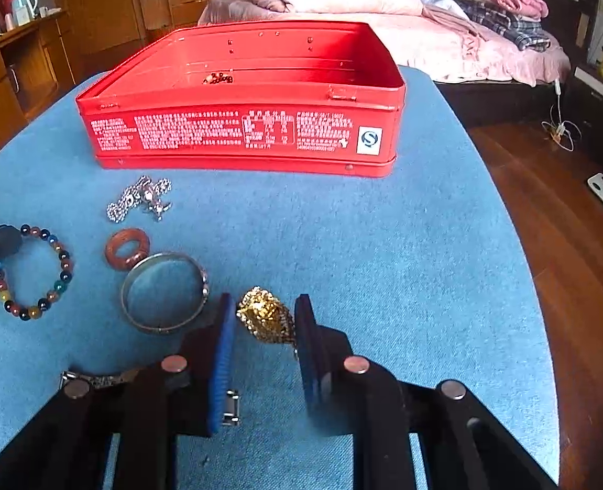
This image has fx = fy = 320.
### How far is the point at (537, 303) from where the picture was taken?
156 mm

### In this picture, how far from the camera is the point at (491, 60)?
1064 mm

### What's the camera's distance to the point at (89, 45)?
2636 mm

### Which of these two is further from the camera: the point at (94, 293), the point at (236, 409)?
The point at (94, 293)

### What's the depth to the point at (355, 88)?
174 mm

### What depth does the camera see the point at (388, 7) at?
992 mm

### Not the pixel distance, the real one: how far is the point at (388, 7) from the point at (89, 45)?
3558 mm

